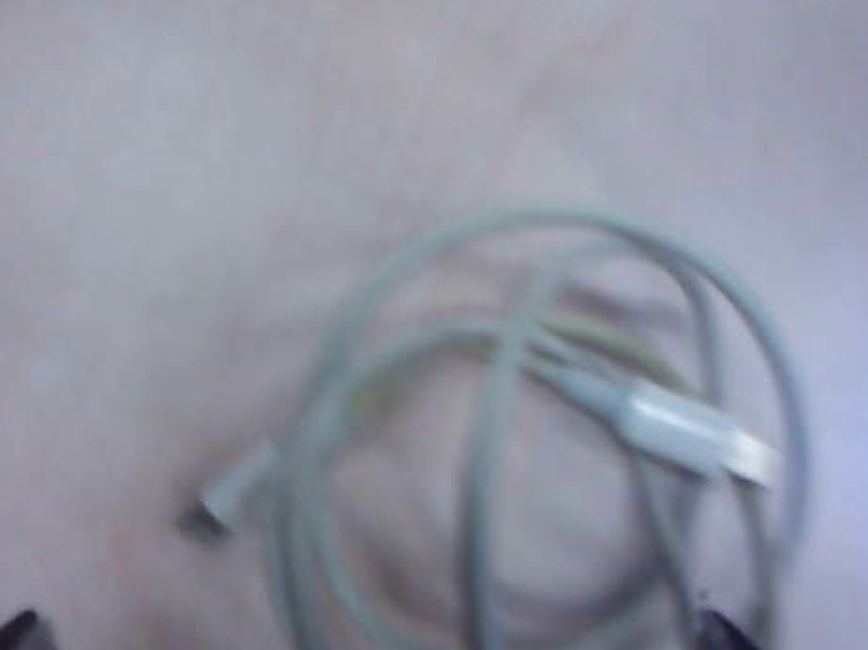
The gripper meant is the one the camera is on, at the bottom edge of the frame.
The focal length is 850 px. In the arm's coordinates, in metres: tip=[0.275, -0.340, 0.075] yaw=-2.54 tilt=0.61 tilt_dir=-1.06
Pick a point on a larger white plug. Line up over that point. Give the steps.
Larger white plug: at (690, 433)
Where the gripper would land: (377, 551)
Gap right in the image ≈ 0.053 m
Gap up in the image ≈ 0.021 m
Image right, in the arm's axes = (cos(yaw), sin(yaw)) = (cos(-2.54), sin(-2.54)) = (-0.824, -0.566)
Image up, in the arm's axes = (-sin(yaw), cos(yaw)) = (0.566, -0.824)
Move = gap right * image right + gap up * image up = 0.053 * (-0.824, -0.566) + 0.021 * (0.566, -0.824) = (-0.032, -0.047) m
Target = tip + move = (0.275, -0.340) + (-0.032, -0.047) = (0.243, -0.387) m
Length of the move = sqrt((-0.032)^2 + (-0.047)^2) = 0.057 m
Lined up already (within 0.02 m)? 0.057 >= 0.02, so no
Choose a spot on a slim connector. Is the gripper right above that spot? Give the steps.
Slim connector: at (220, 506)
Where the gripper would land: (377, 551)
Gap right in the image ≈ -0.026 m
Gap up in the image ≈ 0.007 m
Image right, in the arm's axes = (cos(yaw), sin(yaw)) = (cos(-2.54), sin(-2.54)) = (-0.824, -0.566)
Image up, in the arm's axes = (-sin(yaw), cos(yaw)) = (0.566, -0.824)
Move = gap right * image right + gap up * image up = -0.026 * (-0.824, -0.566) + 0.007 * (0.566, -0.824) = (0.025, 0.009) m
Target = tip + move = (0.275, -0.340) + (0.025, 0.009) = (0.300, -0.331) m
Length of the move = sqrt(0.025^2 + 0.009^2) = 0.027 m
Lined up (within 0.02 m)? 0.027 >= 0.02, so no
